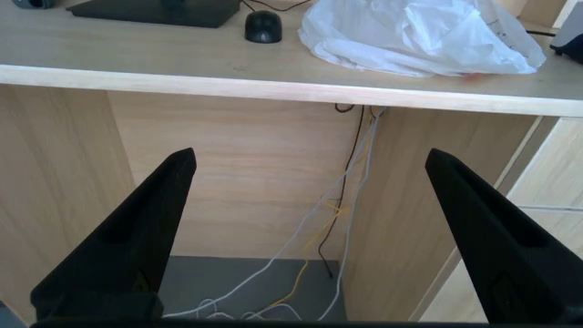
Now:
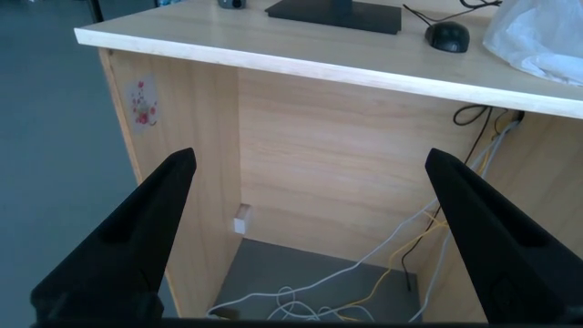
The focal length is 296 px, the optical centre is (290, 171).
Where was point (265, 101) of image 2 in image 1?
[141, 109]
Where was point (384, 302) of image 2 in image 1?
[307, 295]
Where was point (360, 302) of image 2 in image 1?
[284, 300]
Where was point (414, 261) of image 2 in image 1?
[331, 249]
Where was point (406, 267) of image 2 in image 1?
[324, 255]
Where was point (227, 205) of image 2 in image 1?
hidden
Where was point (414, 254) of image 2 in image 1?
[331, 243]
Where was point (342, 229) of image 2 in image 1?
[258, 229]
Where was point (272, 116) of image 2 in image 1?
[154, 123]
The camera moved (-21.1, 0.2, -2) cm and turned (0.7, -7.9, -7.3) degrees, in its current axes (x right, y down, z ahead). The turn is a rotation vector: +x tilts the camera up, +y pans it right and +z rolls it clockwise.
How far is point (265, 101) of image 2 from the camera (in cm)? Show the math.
In image 1: (141, 109)
Lens distortion: small
Corrected for the turn = (141, 109) rotated by (-0.7, 7.9, 7.3) degrees = (197, 101)
Shift in x = 197 − 265 = -68 px
Pixels from centre = 197 − 290 = -93 px
Depth = (focal length × move right − pixels from centre × move ahead) / shift = (296 × (-21.1) − (-93) × (-2)) / (-68) = (-6245.6 − 186) / (-68) = -6431.6 / (-68) = 94.6 cm
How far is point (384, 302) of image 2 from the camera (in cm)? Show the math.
In image 1: (307, 295)
Lens distortion: small
Corrected for the turn = (307, 295) rotated by (-0.7, 7.9, 7.3) degrees = (332, 305)
Shift in x = 332 − 384 = -52 px
Pixels from centre = 332 − 290 = 42 px
Depth = (focal length × move right − pixels from centre × move ahead) / shift = (296 × (-21.1) − 42 × (-2)) / (-52) = (-6245.6 − (-84)) / (-52) = -6161.6 / (-52) = 118.5 cm
